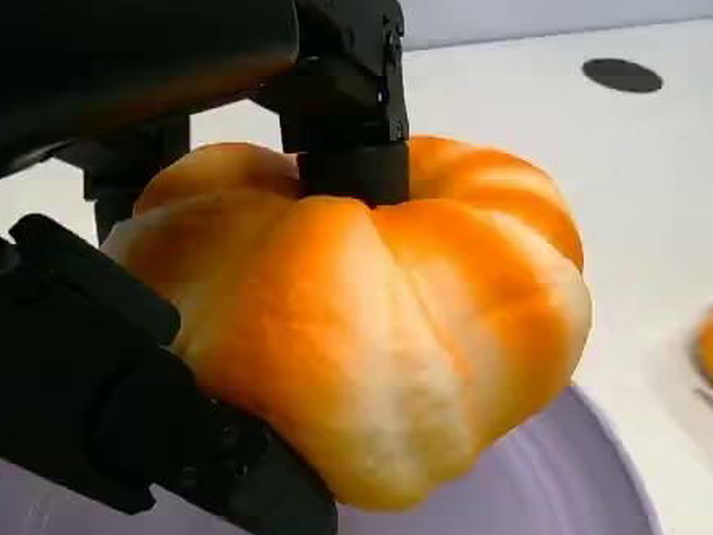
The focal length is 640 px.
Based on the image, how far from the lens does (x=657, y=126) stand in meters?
0.429

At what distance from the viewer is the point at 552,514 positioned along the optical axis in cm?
21.6

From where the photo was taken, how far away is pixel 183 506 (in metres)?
0.208

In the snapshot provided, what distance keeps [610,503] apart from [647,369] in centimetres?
8.4

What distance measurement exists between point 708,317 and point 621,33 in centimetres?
34.8

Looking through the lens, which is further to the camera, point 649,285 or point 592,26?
point 592,26

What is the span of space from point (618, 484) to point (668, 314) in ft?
0.383

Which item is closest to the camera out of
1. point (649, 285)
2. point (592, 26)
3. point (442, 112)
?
point (649, 285)

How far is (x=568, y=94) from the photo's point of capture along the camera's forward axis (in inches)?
17.87

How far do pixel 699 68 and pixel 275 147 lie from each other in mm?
348

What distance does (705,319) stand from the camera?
0.300 metres

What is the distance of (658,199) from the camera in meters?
0.368

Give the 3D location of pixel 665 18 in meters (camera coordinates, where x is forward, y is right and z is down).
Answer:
(0.568, 0.271, -0.221)

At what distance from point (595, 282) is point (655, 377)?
0.056 m

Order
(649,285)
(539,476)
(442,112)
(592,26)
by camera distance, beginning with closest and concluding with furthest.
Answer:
(539,476) < (649,285) < (442,112) < (592,26)

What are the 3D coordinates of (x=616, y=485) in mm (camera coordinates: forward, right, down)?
(211, 82, 69)

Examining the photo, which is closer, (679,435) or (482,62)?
(679,435)

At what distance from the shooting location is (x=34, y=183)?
33.0 centimetres

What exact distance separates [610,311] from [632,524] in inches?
4.61

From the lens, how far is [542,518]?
0.708ft

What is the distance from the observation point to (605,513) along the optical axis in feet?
0.686

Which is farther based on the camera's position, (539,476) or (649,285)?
(649,285)

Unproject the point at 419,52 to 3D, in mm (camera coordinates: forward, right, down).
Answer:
(488, 48, -166)
